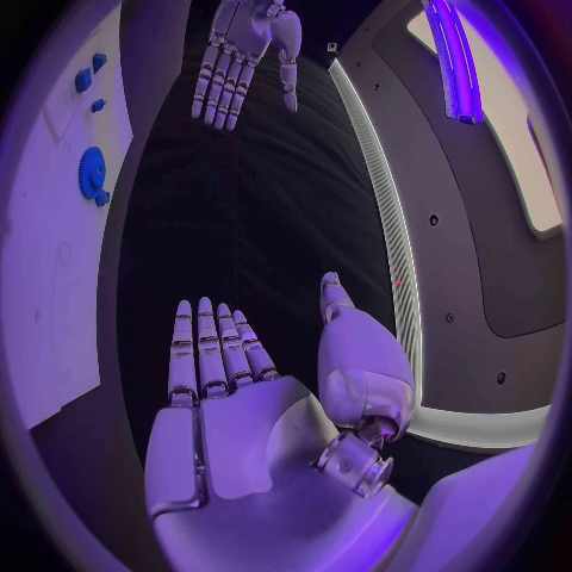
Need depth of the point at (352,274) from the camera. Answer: about 108.5 centimetres
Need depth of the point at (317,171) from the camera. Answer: about 106.5 centimetres
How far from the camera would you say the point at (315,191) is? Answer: about 101.4 centimetres
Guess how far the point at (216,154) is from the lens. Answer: about 68.5 centimetres
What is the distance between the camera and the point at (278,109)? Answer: about 97.3 centimetres
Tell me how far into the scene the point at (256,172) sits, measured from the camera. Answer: about 80.1 centimetres
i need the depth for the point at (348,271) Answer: about 107.0 centimetres
